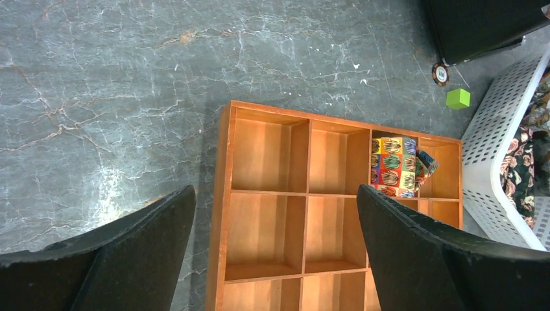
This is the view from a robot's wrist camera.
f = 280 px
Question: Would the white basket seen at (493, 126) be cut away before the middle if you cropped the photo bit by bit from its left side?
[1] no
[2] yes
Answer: [1]

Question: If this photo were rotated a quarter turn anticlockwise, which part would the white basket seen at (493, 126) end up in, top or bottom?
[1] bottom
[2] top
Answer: [2]

